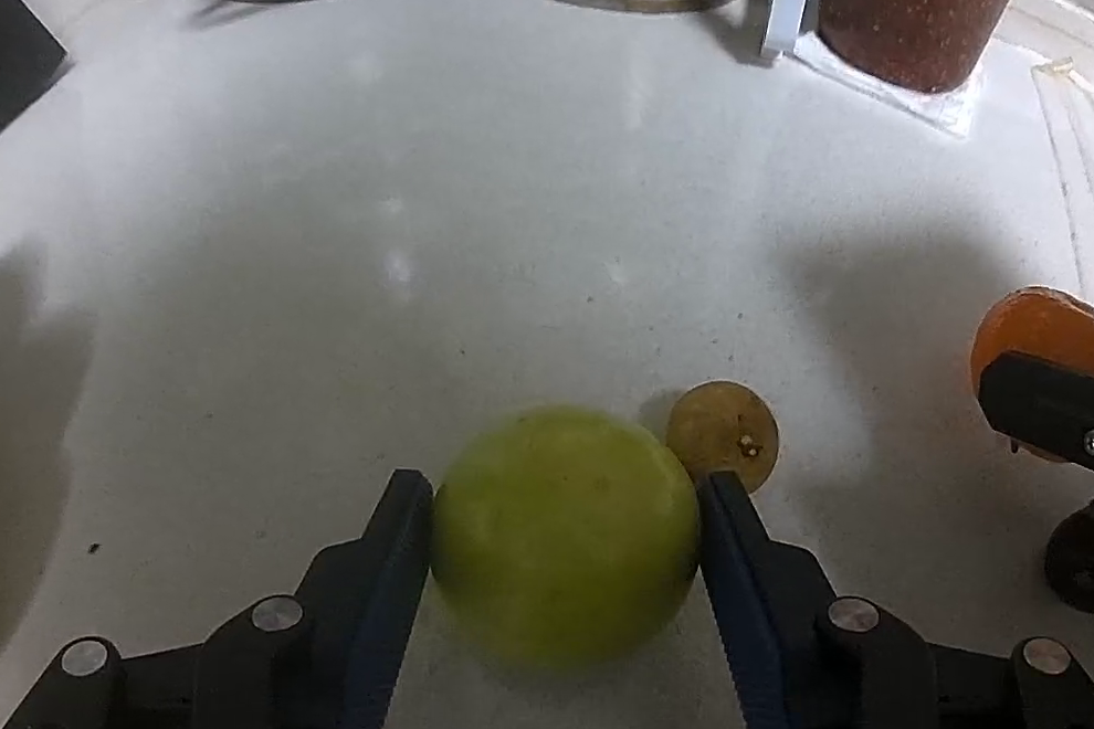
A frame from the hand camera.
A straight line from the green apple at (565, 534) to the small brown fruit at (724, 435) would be 5.7 centimetres long.
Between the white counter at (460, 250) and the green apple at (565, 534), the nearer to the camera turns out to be the green apple.
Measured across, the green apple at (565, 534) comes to 4.3 centimetres.
